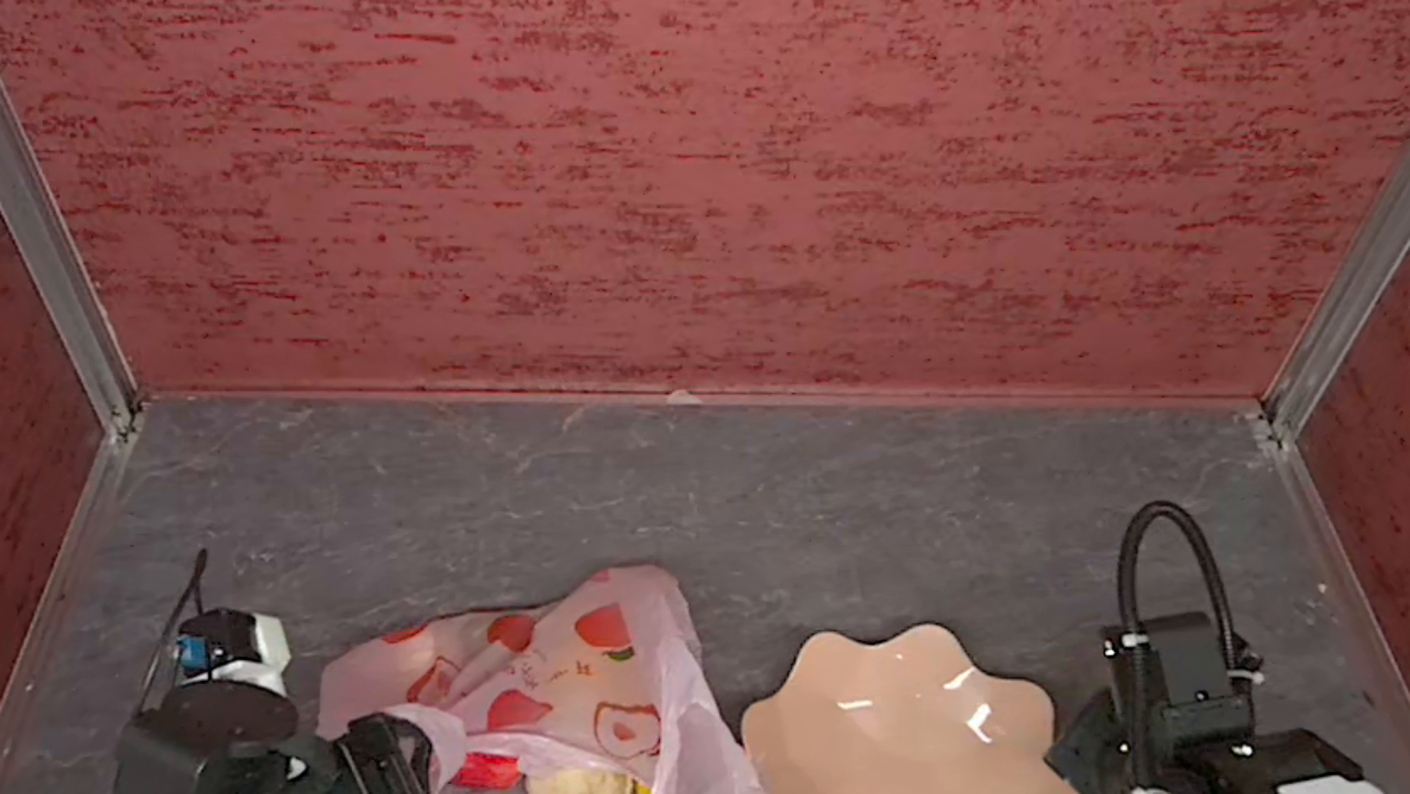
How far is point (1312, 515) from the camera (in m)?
1.220
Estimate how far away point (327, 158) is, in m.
1.051
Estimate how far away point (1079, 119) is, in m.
1.022
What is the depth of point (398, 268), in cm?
115.1
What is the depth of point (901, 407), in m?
1.254
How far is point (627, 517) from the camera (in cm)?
115.0
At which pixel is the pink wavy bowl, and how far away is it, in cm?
(908, 779), 97.3 cm
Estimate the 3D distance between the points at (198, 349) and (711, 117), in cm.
57.0
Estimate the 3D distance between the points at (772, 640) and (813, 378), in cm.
32.6
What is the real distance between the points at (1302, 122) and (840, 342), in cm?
43.6
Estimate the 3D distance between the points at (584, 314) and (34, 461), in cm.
52.6
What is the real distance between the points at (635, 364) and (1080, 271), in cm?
43.7
